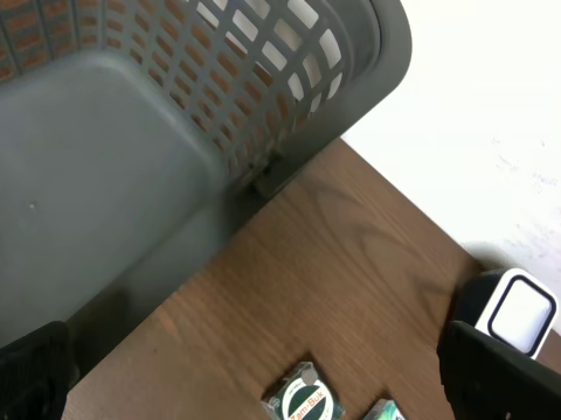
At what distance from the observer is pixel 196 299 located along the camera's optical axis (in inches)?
15.80

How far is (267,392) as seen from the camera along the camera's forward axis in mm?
398

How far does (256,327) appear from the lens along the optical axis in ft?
1.368

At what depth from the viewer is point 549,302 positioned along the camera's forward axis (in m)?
0.482

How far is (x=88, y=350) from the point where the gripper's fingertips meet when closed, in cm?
5.3

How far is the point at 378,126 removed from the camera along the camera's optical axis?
0.514 m

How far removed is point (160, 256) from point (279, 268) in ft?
1.089

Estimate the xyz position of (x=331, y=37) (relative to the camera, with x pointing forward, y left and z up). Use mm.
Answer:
(261, -34, 118)

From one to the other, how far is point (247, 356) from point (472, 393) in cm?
35.0

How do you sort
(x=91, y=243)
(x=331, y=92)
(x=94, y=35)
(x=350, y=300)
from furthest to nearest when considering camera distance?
(x=350, y=300)
(x=94, y=35)
(x=91, y=243)
(x=331, y=92)

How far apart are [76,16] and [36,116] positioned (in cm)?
10.5

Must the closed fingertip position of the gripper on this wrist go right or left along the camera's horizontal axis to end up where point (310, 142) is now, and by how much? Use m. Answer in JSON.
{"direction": "right", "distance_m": 0.021}

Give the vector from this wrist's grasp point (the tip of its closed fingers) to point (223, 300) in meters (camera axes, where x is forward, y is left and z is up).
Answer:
(0.318, 0.055, -0.065)

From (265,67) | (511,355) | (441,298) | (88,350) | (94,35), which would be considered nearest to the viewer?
(511,355)

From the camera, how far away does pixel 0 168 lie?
32.5 cm

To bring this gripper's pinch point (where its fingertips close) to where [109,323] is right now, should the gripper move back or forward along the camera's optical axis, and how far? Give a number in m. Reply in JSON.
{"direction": "forward", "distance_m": 0.020}

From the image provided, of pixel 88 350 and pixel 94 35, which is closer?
pixel 88 350

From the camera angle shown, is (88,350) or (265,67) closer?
(88,350)

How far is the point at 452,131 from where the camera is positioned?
461mm

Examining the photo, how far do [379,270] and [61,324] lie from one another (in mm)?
460

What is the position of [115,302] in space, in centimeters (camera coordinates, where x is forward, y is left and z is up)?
(11.8, 5.3, -3.0)

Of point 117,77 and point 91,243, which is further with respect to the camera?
point 117,77

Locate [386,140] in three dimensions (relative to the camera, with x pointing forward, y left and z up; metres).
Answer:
(0.524, -0.141, 0.094)

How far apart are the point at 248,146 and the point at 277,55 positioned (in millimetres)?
100

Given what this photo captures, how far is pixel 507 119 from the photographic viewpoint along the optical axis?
417 millimetres

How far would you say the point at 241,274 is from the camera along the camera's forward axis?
0.430 m

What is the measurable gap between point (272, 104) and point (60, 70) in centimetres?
23.4
